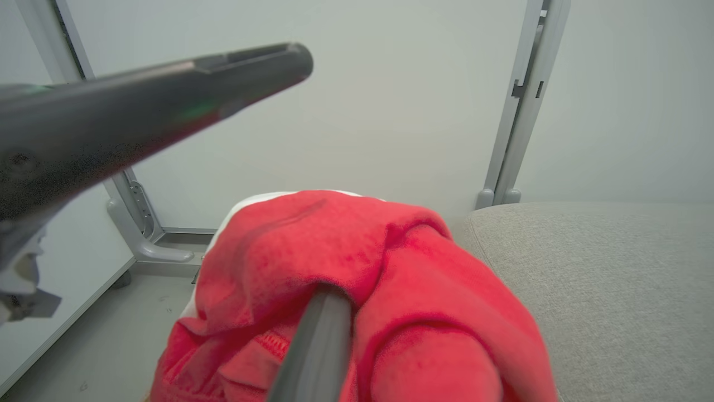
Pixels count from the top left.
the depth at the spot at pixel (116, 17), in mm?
Approx. 555 millimetres
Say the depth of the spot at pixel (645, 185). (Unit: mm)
Approx. 678 millimetres
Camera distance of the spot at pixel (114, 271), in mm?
Approx. 664 millimetres
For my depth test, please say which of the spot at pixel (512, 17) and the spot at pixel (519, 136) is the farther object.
The spot at pixel (519, 136)
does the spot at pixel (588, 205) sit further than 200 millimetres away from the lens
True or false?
True
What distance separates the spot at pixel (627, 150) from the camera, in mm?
Approx. 639 millimetres
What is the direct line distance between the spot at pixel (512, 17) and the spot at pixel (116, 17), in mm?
Approx. 821 millimetres
